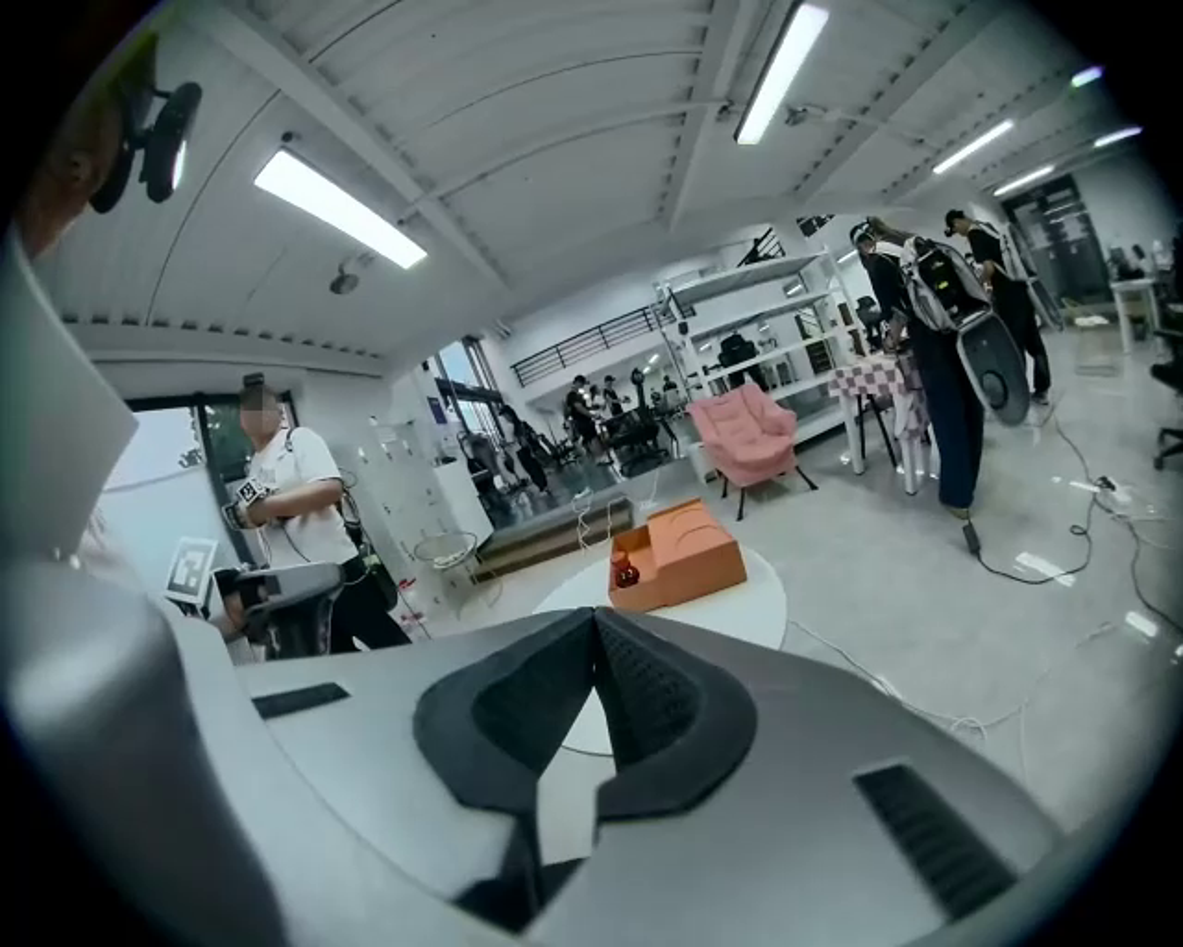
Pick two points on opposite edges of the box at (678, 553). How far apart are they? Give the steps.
Physical span ≈ 22.3 cm
Edges: (609, 579), (729, 536)
Apparent span = √((729 − 609)² + (579 − 536)²) = 127 px
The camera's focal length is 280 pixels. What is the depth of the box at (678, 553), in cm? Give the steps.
Depth = focal length × physical span / apparent span = 280 × 22.3 / 127 = 49.2 cm
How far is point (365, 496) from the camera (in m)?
2.048
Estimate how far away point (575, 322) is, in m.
5.486
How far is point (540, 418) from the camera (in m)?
5.748
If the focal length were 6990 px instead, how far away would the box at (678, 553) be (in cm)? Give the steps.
Depth = focal length × physical span / apparent span = 6990 × 22.3 / 127 = 1227.4 cm
